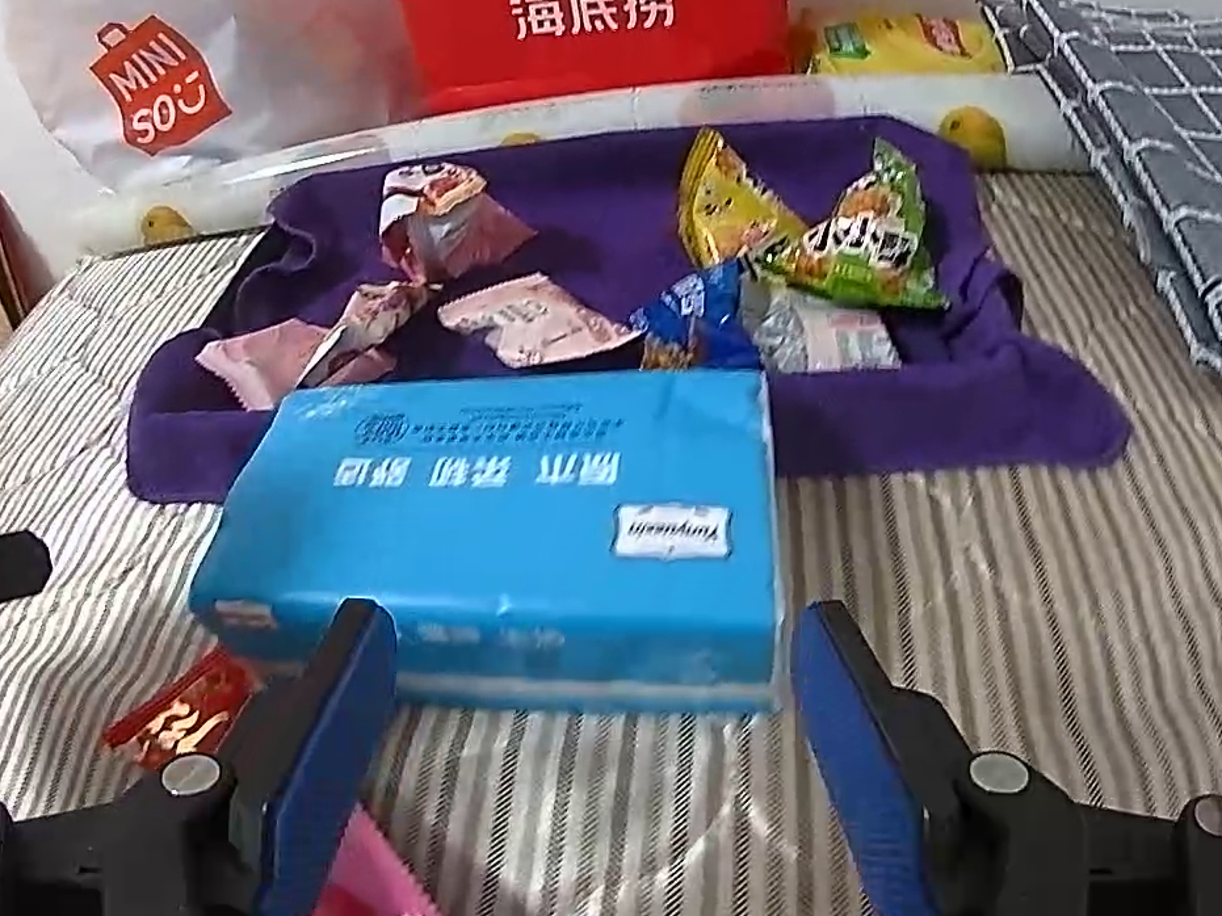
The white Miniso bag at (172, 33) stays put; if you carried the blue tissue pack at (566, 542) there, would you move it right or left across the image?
left
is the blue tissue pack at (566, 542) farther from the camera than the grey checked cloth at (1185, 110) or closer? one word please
closer
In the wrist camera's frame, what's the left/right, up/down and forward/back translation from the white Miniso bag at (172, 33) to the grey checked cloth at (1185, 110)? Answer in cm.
right 59.4 centimeters / down 6.0 centimeters / back 6.2 centimeters
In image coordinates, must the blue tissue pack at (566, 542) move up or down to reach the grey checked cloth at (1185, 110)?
up
